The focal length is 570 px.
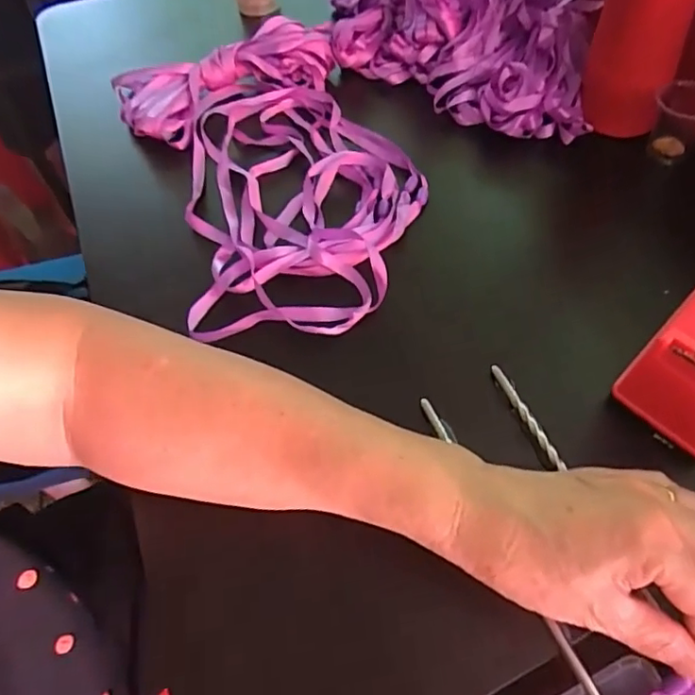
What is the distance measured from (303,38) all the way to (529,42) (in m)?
0.21

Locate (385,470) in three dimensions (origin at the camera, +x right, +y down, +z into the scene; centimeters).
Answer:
(1.9, 5.6, 26.5)

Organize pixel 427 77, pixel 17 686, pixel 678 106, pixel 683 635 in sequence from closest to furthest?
pixel 683 635
pixel 17 686
pixel 678 106
pixel 427 77

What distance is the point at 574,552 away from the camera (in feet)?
0.76

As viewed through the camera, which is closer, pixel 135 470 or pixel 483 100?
pixel 135 470

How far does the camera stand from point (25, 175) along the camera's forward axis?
1616 mm

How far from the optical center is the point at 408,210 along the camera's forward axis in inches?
17.32

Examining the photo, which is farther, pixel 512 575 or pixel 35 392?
pixel 35 392

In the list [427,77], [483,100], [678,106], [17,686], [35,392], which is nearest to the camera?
[35,392]

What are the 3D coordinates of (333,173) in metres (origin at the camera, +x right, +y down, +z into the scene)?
(-0.009, -0.143, 0.466)

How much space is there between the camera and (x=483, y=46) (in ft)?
1.68

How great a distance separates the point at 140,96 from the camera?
54.7 centimetres

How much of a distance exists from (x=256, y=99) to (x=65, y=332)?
0.33m

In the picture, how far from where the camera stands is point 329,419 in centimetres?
28.7

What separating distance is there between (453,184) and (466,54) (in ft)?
0.40

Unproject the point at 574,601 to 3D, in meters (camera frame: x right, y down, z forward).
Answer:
(0.096, 0.107, 0.237)

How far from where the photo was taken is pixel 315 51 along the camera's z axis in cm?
54.0

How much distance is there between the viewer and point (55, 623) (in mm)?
346

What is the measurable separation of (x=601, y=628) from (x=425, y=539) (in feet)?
0.28

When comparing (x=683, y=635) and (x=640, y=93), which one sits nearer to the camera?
(x=683, y=635)

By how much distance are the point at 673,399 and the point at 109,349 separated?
0.960 feet

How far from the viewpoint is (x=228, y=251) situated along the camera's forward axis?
42.2 cm

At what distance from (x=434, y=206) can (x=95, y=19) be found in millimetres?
540
